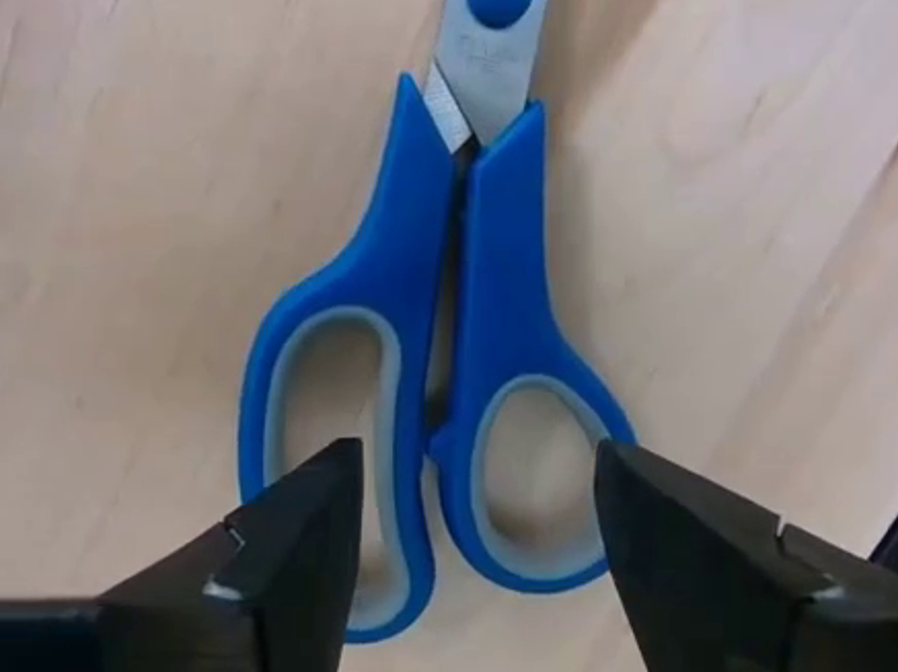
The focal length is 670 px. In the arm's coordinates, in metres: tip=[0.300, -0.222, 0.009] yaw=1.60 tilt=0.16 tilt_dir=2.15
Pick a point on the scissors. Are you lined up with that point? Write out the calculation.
Scissors: at (375, 288)
Spot straight below the gripper: (481, 449)
Offset right in the image ≈ -0.018 m
Offset up in the image ≈ 0.030 m
Image right, in the arm's axes = (cos(yaw), sin(yaw)) = (cos(1.60), sin(1.60)) = (-0.029, 1.000)
Image up, in the arm's axes = (-sin(yaw), cos(yaw)) = (-1.000, -0.029)
Move = offset right × image right + offset up × image up = -0.018 × (-0.029, 1.000) + 0.030 × (-1.000, -0.029) = (-0.029, -0.019) m
Target = tip + move = (0.300, -0.222) + (-0.029, -0.019) = (0.271, -0.241) m
Distance to move = √((-0.029)² + (-0.019)²) = 0.035 m
Lined up (within 0.02 m)? 0.035 ≥ 0.02, so no
